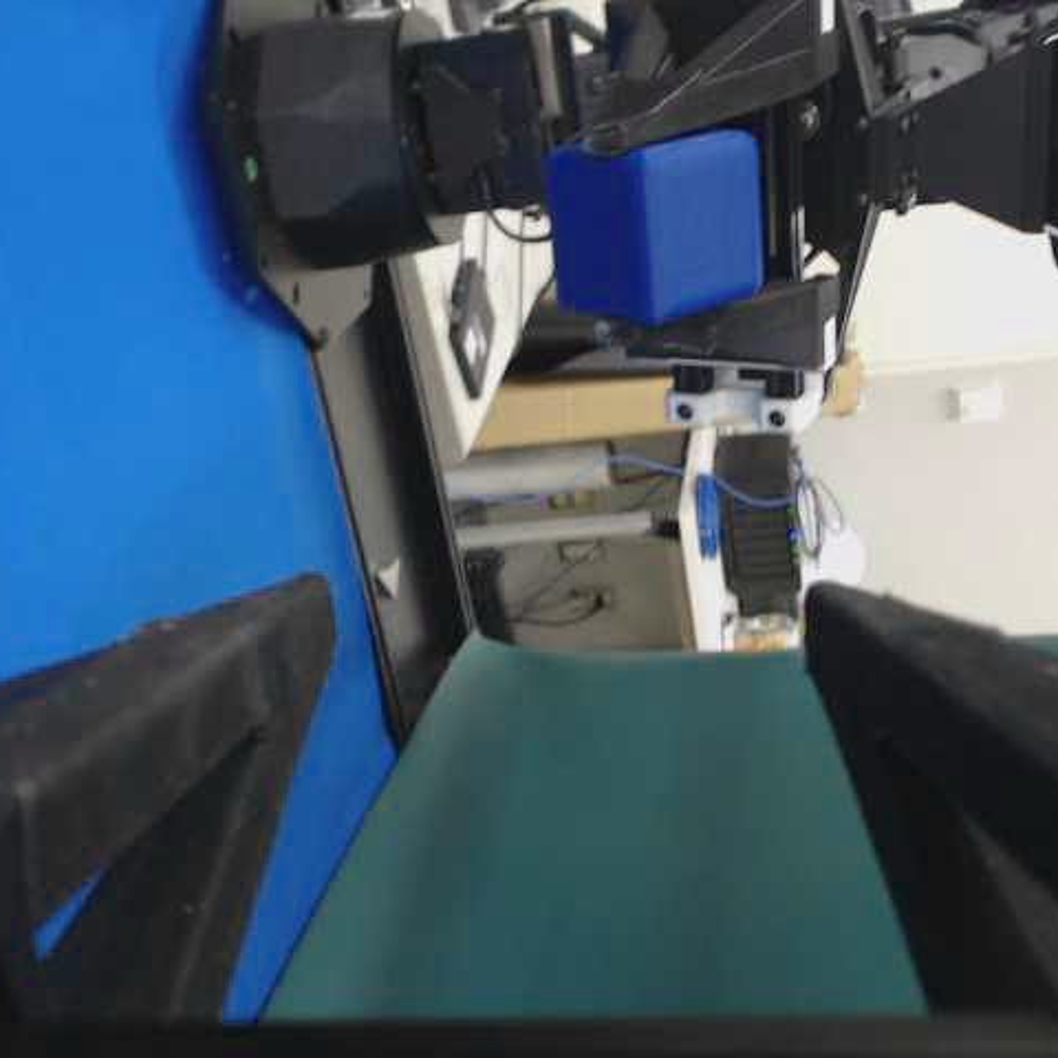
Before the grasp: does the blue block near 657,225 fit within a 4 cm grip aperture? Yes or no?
no
